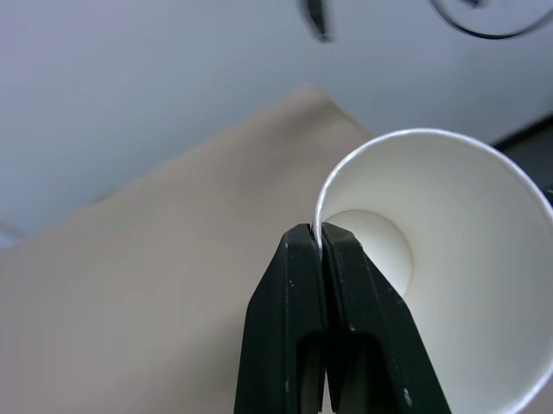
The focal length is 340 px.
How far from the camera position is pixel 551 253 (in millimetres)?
89

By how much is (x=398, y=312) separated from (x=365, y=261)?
13 mm

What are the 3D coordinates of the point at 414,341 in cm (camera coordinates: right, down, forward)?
(2.4, 2.3, 5.8)

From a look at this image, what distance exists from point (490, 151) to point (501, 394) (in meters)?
0.063

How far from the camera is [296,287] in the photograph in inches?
2.54

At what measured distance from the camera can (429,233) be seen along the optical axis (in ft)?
0.460

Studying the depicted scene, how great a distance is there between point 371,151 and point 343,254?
3.9 cm

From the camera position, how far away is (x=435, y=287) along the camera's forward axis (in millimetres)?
138

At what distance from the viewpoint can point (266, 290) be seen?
0.068m

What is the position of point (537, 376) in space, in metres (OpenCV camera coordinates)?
(0.061, 0.039, 0.078)

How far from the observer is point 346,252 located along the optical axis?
73 millimetres

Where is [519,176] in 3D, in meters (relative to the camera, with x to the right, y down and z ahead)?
(0.067, -0.009, 0.093)

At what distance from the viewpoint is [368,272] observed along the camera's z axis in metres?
0.068

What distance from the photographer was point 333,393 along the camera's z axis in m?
0.068

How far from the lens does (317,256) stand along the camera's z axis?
7.4cm
